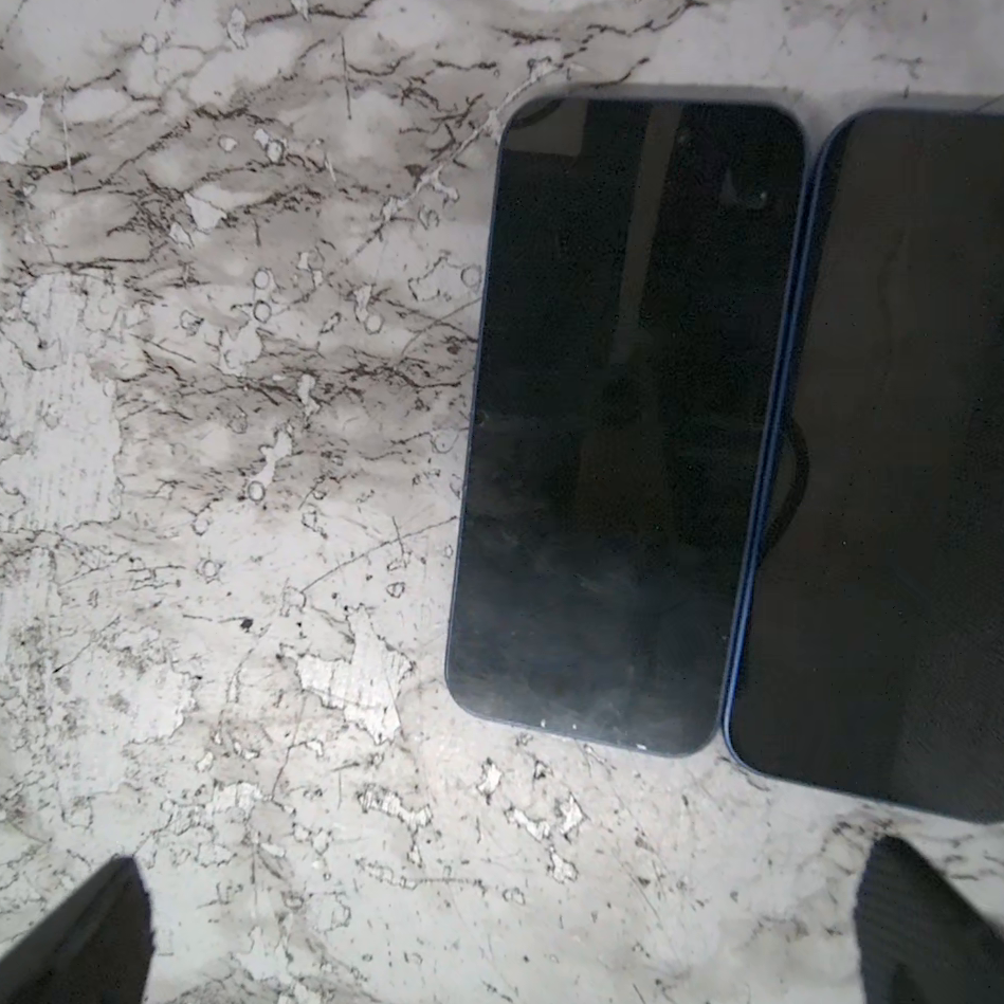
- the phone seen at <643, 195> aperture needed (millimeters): 70
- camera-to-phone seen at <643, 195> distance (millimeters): 168
